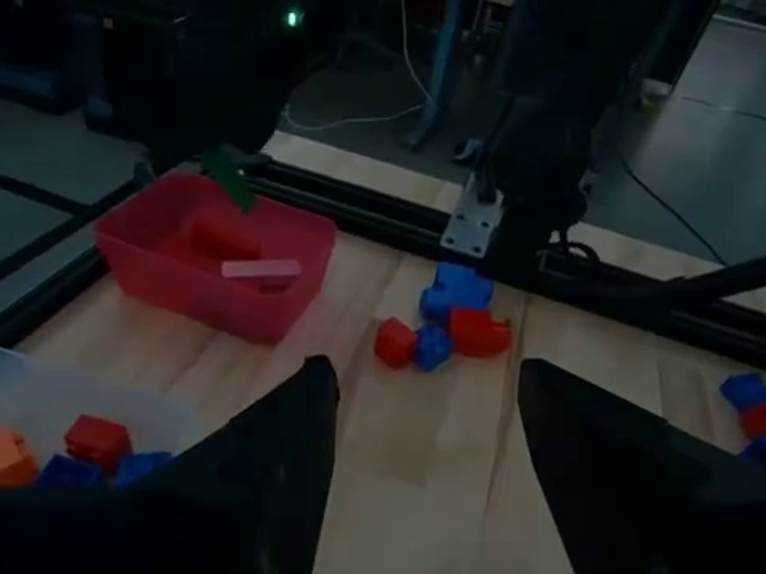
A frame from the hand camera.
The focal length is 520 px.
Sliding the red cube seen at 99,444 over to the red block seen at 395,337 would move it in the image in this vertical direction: up.
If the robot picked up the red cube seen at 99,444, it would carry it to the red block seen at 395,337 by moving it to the right in the frame.
